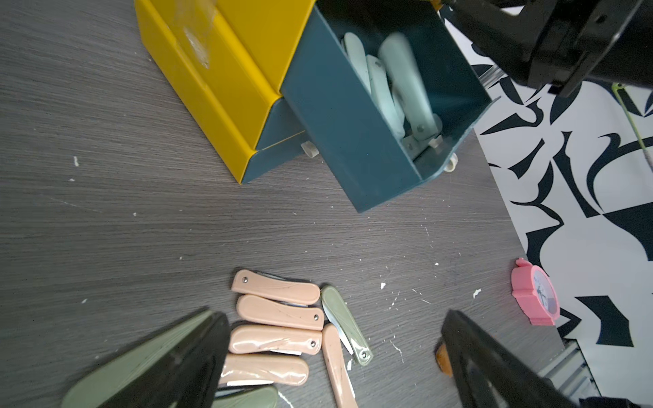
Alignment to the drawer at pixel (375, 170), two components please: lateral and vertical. Right: 25 mm and up: 39 mm.
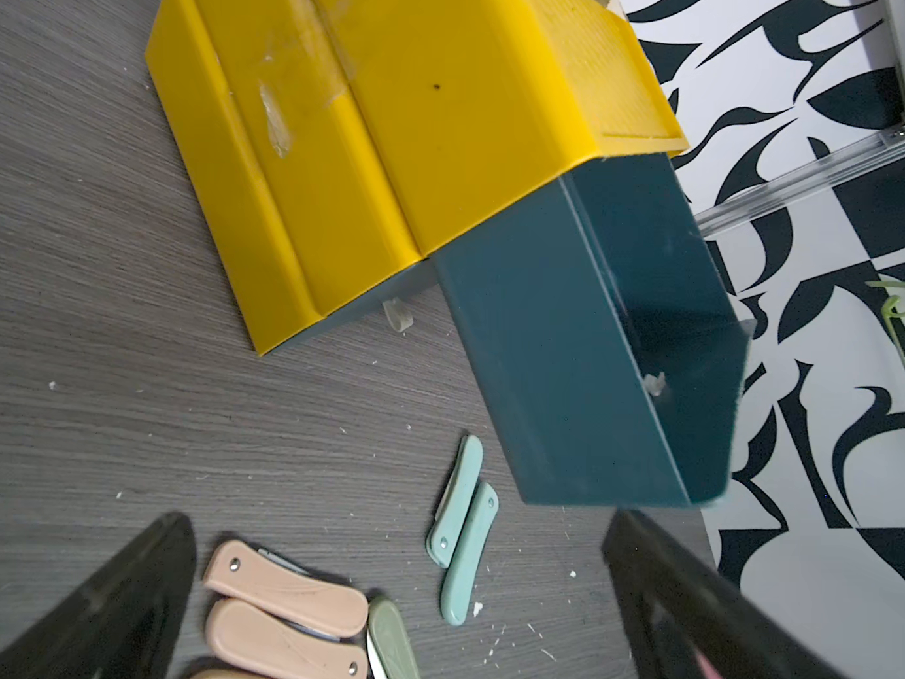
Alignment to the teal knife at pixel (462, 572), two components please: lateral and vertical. Right: 50 mm and down: 226 mm.
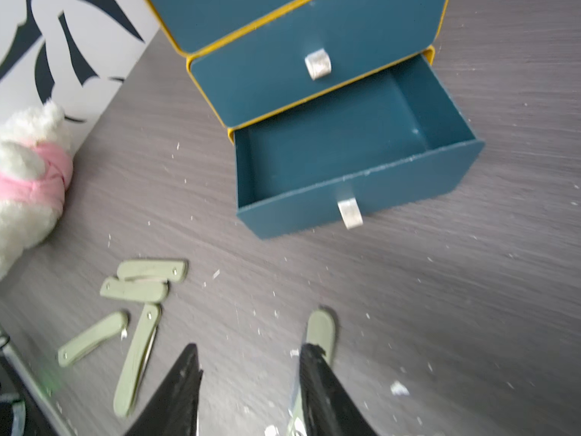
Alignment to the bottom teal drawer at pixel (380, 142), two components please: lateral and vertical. Right: 129 mm and up: 28 mm.
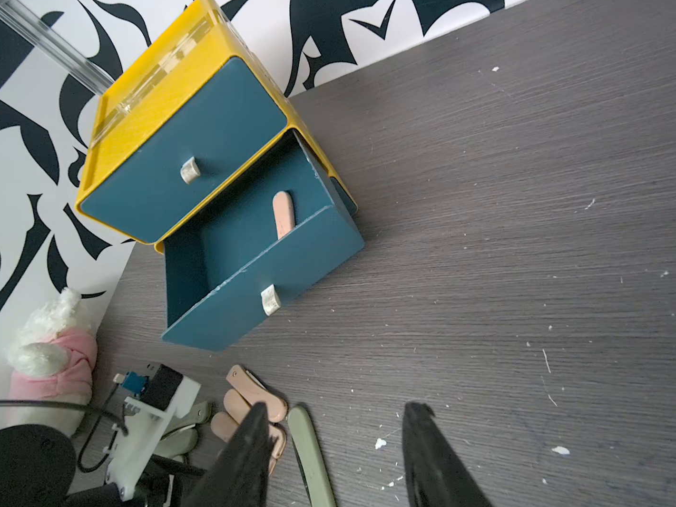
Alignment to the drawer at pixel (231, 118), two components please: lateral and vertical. Left: 96 mm and up: 50 mm.
